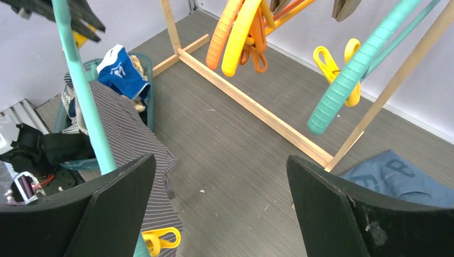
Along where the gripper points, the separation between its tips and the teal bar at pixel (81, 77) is 71 mm.
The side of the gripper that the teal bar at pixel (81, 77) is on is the left.
